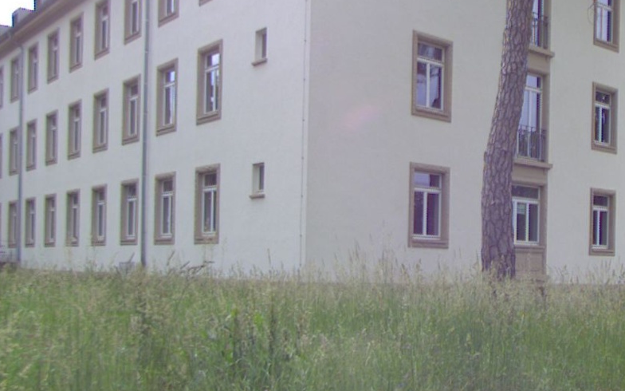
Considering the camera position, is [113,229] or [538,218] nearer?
[538,218]

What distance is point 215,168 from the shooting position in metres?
23.7

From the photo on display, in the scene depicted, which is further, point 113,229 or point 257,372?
point 113,229

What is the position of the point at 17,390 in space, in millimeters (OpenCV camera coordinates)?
(-1574, 1018, 4375)

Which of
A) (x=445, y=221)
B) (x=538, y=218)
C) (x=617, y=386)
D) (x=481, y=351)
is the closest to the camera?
(x=481, y=351)

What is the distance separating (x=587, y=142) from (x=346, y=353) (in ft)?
74.0

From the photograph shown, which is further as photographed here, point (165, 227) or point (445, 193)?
point (165, 227)

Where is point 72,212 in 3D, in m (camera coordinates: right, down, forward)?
(-9.92, 0.78, 34.34)

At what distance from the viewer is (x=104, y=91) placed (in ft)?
103

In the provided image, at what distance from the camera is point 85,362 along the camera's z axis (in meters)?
4.54

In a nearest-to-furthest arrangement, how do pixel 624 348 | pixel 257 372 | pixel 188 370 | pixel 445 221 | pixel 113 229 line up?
1. pixel 257 372
2. pixel 188 370
3. pixel 624 348
4. pixel 445 221
5. pixel 113 229

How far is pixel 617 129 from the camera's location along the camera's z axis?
27.4 meters

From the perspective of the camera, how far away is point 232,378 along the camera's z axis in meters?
4.85

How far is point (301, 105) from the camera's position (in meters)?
20.1

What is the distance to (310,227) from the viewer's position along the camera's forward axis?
19.7 m

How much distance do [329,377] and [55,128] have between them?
3260 cm

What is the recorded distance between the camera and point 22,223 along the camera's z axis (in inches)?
1546

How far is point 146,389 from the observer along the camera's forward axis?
532 centimetres

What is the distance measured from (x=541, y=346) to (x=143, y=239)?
22.1 metres

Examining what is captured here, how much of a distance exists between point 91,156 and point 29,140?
8.78m

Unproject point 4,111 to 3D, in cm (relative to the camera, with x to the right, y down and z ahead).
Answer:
(-1549, -400, 4262)

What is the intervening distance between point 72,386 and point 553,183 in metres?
22.6

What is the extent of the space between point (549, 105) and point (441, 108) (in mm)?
4751
